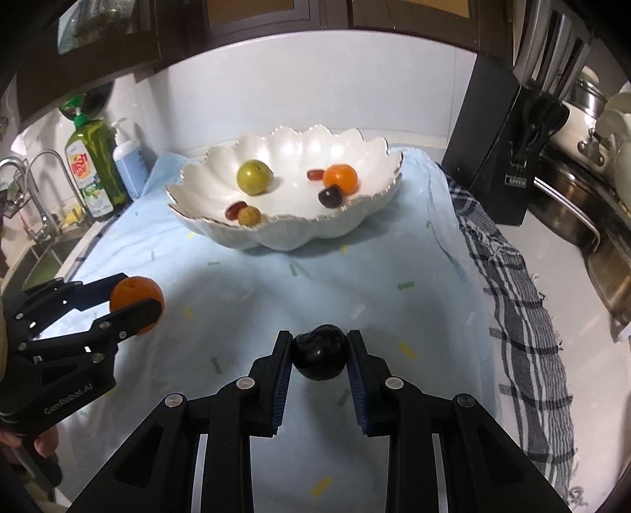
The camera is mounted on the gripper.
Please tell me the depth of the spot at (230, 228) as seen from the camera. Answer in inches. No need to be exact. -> 7 in
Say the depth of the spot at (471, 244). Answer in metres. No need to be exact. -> 0.24 m
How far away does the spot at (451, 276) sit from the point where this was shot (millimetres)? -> 198 mm
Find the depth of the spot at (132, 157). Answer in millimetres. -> 328 mm
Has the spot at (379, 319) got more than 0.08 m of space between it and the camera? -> yes
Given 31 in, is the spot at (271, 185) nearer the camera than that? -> yes
